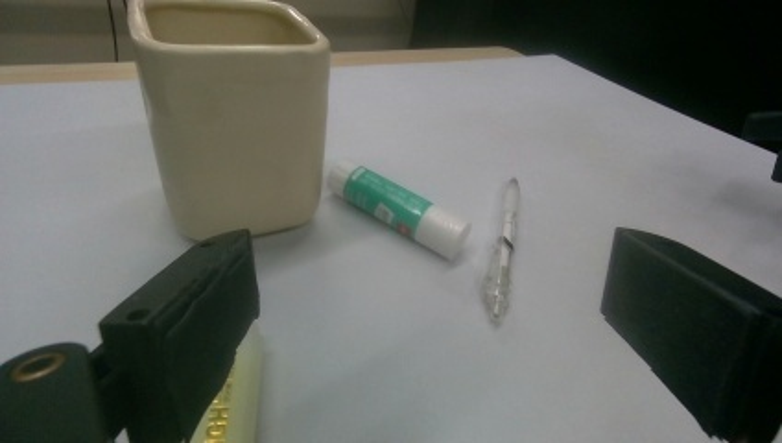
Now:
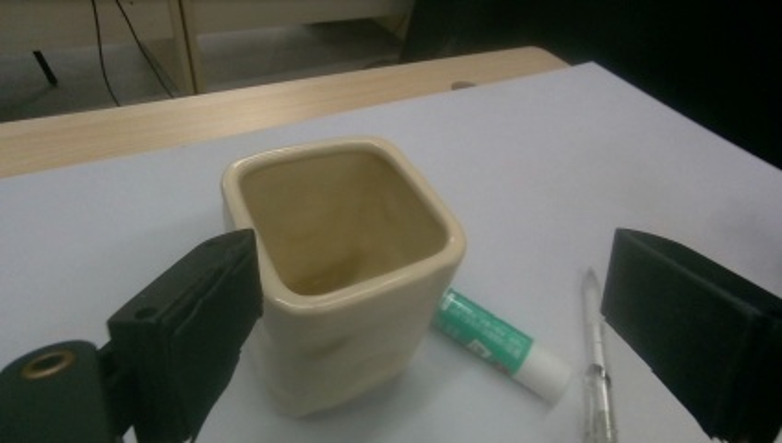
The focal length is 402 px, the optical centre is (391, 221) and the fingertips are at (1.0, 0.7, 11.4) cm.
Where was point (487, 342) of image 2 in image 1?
[390, 203]
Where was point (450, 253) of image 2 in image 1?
[311, 47]
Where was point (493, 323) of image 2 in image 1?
[397, 189]
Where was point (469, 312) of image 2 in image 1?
[376, 181]
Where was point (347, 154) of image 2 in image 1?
[253, 13]
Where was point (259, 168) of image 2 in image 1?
[162, 6]
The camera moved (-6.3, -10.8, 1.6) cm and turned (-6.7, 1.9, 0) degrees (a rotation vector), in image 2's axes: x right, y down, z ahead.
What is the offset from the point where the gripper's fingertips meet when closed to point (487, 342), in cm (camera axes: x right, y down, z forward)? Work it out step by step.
In image 1: (390, 203)
Lens distortion: small
Corrected for the turn = (390, 203) rotated by (6.7, -1.9, 0) degrees = (377, 155)
Shift in y = 155 - 342 = -187 px
Pixels from centre = 155 - 221 = -66 px
Depth = (focal length * move down - pixels from centre * move ahead) / shift = (402 * (-10.8) - (-66) * 1.6) / (-187) = (-4341.6 - (-105.6)) / (-187) = -4236 / (-187) = 22.7 cm
Right of the camera = (x - centre x) * depth / focal length = (487 - 391) * 22.7 / 402 = 5.4 cm
Down from the camera = (y - centre y) * depth / focal length = (342 - 221) * 22.7 / 402 = 6.8 cm
From the fingertips = (right, down, depth) - fingertips = (5.4, 6.8, 22.7) - (1.0, 0.7, 11.4) = (4.4, 6.1, 11.3) cm
Between the fingers? no
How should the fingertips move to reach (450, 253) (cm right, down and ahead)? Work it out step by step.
In image 1: (311, 47)
Lens distortion: small
Corrected for the turn = (311, 47) rotated by (6.7, -1.9, 0) degrees = (292, -14)
Shift in y = -14 - 253 = -267 px
Pixels from centre = -14 - 221 = -235 px
Depth = (focal length * move down - pixels from centre * move ahead) / shift = (402 * (-10.8) - (-235) * 1.6) / (-267) = (-4341.6 - (-376)) / (-267) = -3965.6 / (-267) = 14.9 cm
Right of the camera = (x - centre x) * depth / focal length = (450 - 391) * 14.9 / 402 = 2.2 cm
Down from the camera = (y - centre y) * depth / focal length = (253 - 221) * 14.9 / 402 = 1.2 cm
From the fingertips = (right, down, depth) - fingertips = (2.2, 1.2, 14.9) - (1.0, 0.7, 11.4) = (1.2, 0.5, 3.5) cm
Between the fingers? no
